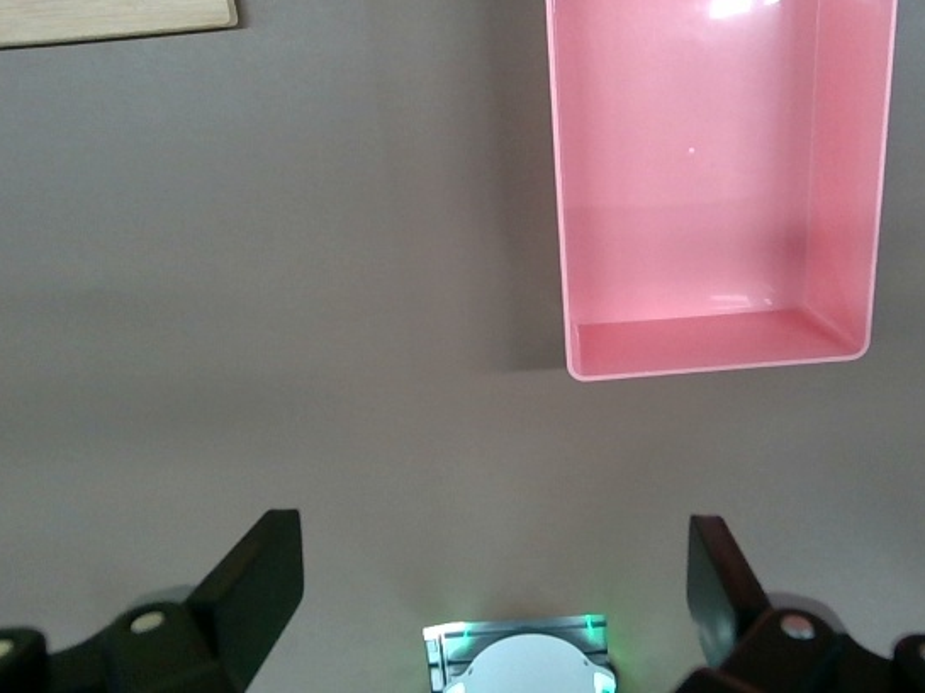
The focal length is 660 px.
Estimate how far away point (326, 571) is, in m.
0.675
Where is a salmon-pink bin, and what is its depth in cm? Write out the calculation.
Position in the image: (722, 48)
Opposite edges: (556, 155), (885, 137)
Apparent size = √((885 - 556)² + (155 - 137)²) = 329 px
Actual size ≈ 25.5 cm
Distance = focal length · actual size / apparent size = 660 · 25.5 / 329 = 51.2 cm
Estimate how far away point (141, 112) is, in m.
0.539
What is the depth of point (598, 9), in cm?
53.4
